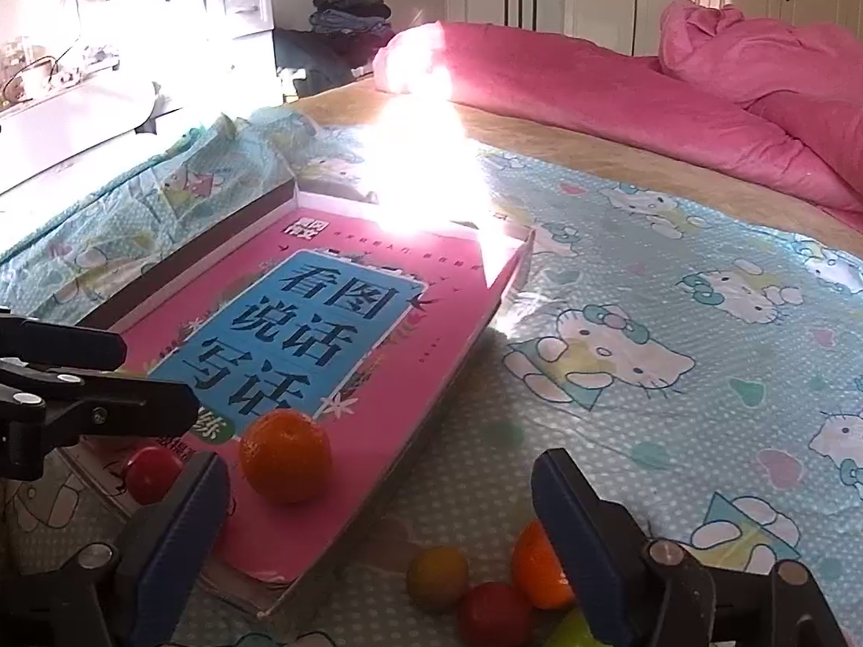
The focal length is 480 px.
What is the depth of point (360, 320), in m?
0.304
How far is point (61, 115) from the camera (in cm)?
93.5
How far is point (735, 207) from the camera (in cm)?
44.9
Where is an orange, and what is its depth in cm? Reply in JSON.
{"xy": [287, 456], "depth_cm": 19.0}
